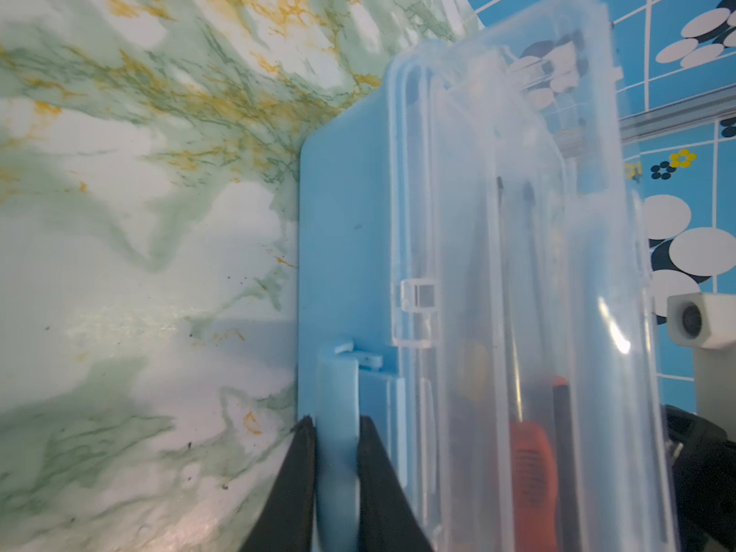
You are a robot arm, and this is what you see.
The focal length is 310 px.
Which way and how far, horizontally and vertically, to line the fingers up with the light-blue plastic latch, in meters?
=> That's 0.007 m right and 0.020 m up.
